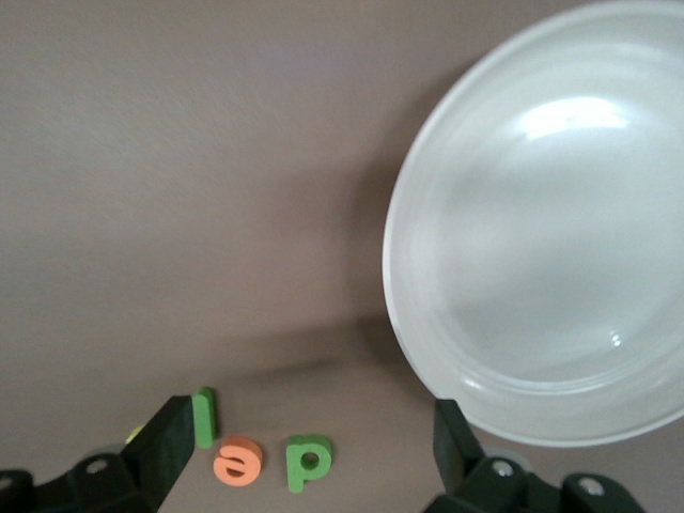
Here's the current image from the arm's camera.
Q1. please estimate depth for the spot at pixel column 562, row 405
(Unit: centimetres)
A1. The depth is 21.5 cm.

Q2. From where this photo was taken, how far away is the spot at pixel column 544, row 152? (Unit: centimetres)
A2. Close to 18.9 cm.

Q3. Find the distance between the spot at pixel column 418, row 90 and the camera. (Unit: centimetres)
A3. Close to 18.4 cm.

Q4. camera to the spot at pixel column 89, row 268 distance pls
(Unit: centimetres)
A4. About 19.9 cm from the camera.

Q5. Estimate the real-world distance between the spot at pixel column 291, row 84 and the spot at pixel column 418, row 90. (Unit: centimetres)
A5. Estimated: 5.7 cm.

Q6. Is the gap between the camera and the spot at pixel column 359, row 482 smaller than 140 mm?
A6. no

